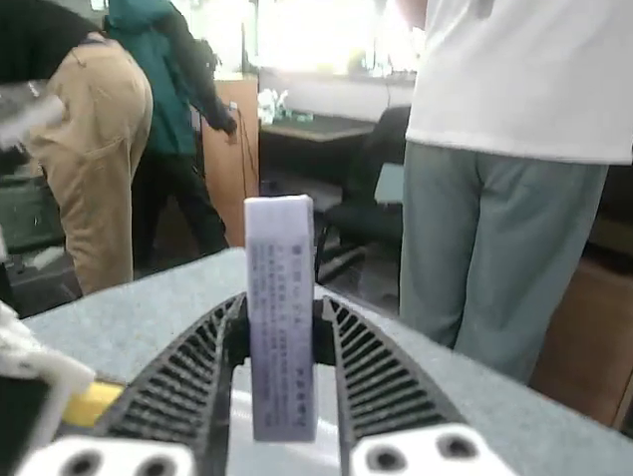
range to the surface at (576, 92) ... 0.61 metres.
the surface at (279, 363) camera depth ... 0.12 metres.
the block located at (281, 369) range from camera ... 0.12 metres.
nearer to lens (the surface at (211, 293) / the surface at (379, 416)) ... The surface at (379, 416).
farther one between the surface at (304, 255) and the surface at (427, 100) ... The surface at (427, 100).
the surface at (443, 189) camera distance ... 0.79 metres.
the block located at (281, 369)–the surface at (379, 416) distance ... 0.04 metres.
